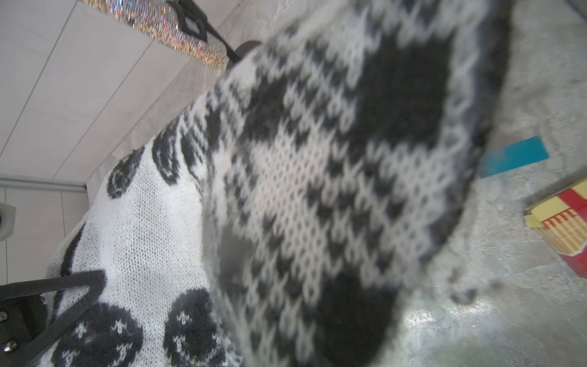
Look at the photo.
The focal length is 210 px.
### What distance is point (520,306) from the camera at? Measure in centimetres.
22.9 cm.

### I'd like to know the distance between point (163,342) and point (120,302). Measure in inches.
1.8 in.

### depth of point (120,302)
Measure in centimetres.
16.5 cm.

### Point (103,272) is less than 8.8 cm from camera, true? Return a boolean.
False

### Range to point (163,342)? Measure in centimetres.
15.7 cm.

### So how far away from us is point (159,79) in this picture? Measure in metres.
0.536 m.

